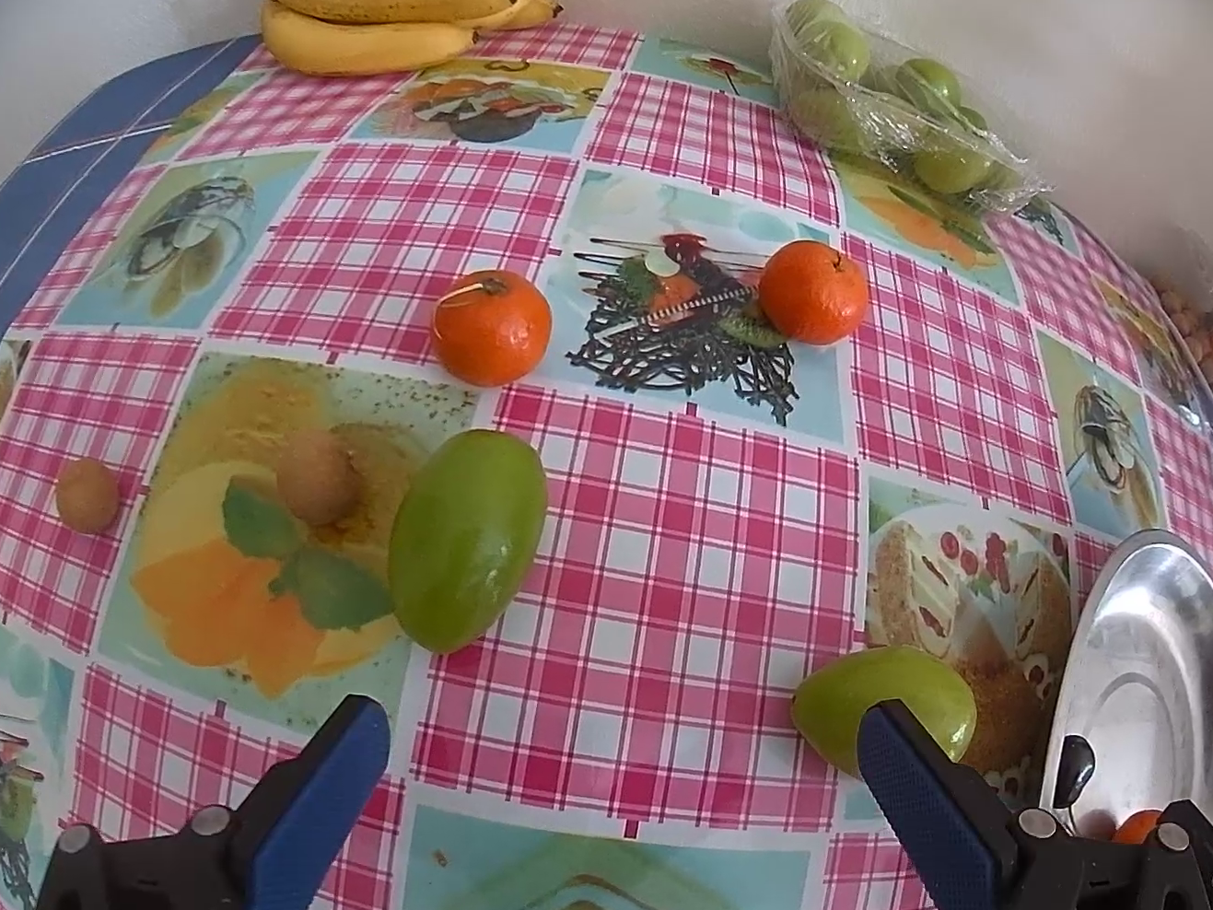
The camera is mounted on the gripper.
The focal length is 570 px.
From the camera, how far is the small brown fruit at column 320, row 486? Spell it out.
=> Fourteen centimetres
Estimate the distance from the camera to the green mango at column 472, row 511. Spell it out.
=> Thirteen centimetres
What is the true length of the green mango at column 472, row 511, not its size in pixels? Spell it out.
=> Six centimetres
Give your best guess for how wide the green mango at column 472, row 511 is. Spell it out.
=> Three centimetres
